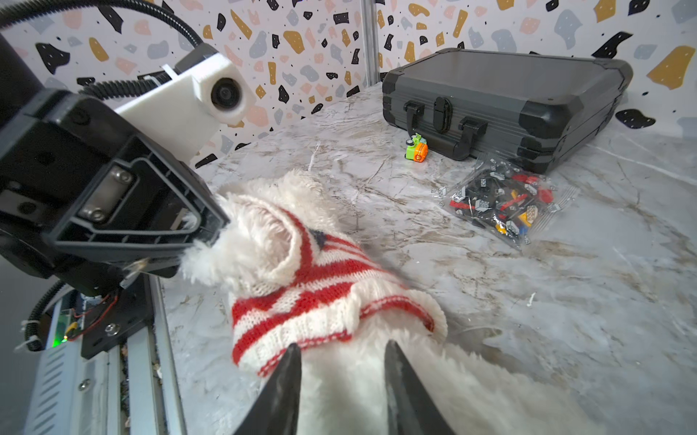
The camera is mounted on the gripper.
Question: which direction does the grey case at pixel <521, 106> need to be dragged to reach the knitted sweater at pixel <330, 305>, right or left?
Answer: left

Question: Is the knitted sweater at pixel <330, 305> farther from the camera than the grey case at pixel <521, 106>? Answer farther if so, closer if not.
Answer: closer

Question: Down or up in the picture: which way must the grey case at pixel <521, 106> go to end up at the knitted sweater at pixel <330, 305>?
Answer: down

